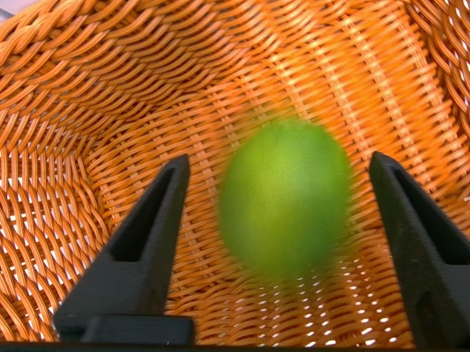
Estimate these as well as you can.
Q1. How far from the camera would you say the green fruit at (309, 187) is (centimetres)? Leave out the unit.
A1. 17.4

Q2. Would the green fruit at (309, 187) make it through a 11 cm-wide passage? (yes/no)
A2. Yes

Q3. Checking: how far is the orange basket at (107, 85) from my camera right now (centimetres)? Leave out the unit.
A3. 17.7

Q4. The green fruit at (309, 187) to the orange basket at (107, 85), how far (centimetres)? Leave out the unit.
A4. 12.6

